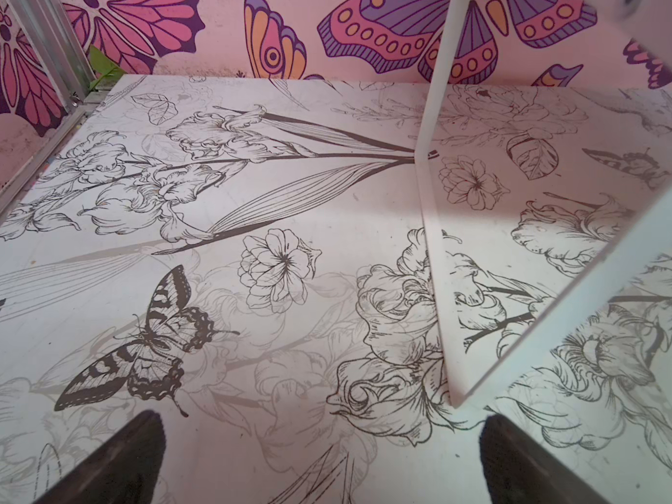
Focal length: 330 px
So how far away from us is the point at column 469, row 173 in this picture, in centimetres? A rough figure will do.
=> Approximately 29 centimetres.
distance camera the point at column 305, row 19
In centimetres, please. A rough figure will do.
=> Approximately 36 centimetres.
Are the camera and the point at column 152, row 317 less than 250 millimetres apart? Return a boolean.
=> True
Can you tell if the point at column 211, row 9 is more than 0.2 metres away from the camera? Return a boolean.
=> True
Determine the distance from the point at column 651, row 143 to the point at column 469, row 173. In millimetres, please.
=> Approximately 200 millimetres.
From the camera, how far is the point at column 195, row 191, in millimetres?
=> Approximately 255 millimetres.
